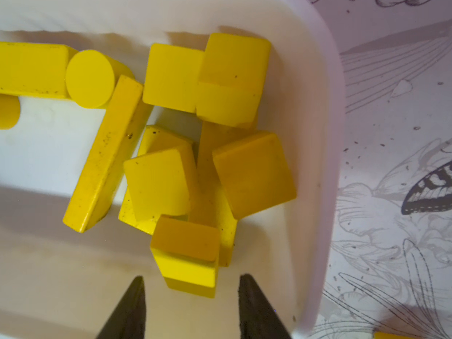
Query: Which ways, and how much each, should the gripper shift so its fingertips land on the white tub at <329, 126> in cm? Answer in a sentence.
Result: Head 4.8 cm right, 5.6 cm up and 1.9 cm forward.
